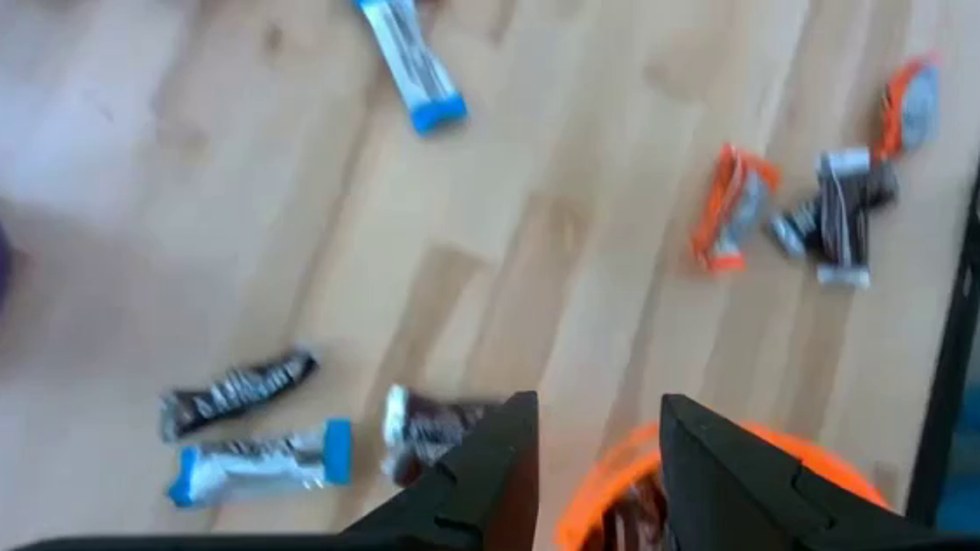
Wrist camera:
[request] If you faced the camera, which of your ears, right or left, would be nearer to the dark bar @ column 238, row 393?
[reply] right
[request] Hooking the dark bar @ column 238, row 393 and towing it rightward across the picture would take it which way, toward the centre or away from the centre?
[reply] toward the centre
